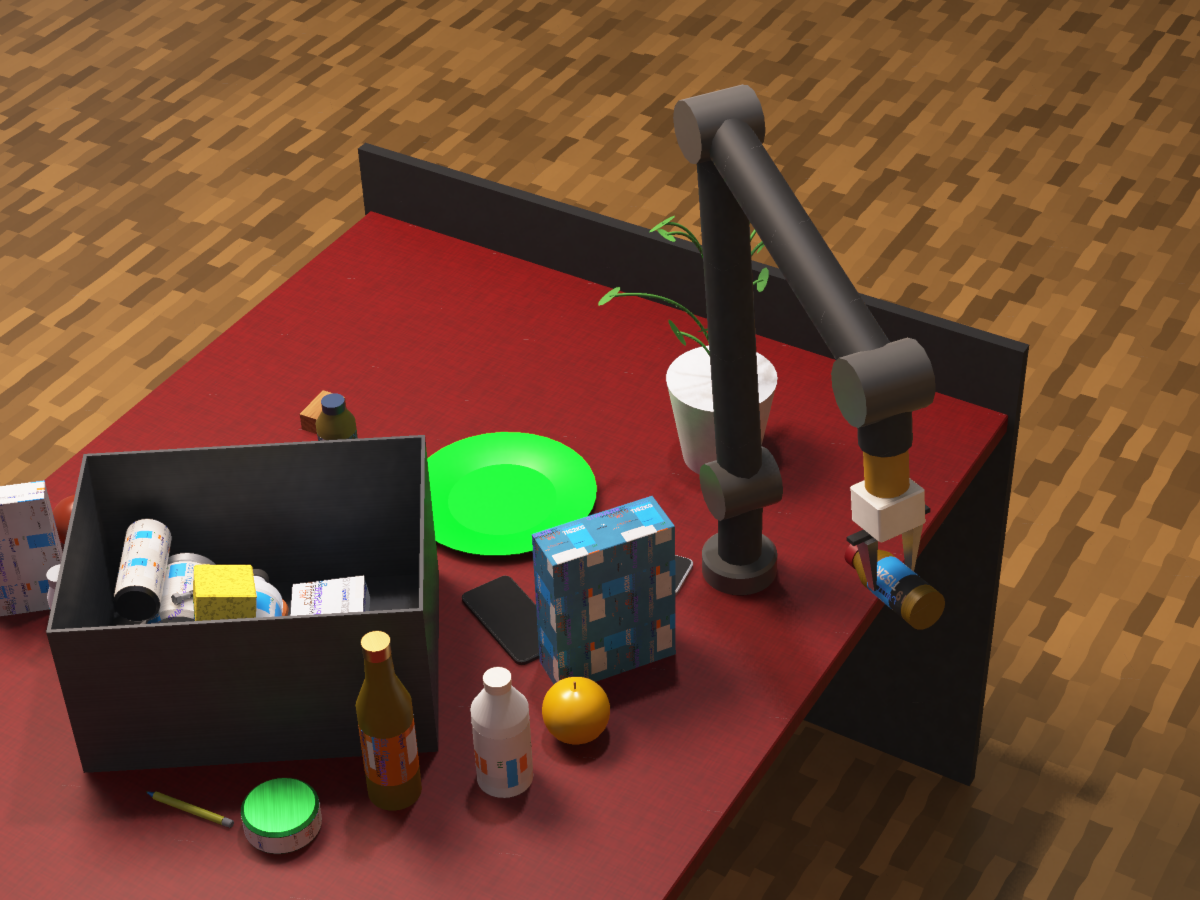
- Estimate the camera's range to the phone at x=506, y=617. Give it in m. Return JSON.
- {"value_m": 2.56}
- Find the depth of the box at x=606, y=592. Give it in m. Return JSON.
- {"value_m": 2.40}
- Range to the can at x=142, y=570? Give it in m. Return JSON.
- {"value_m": 2.43}
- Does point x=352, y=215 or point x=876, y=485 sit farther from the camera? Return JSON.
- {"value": "point x=352, y=215"}
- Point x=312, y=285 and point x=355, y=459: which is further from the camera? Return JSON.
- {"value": "point x=312, y=285"}
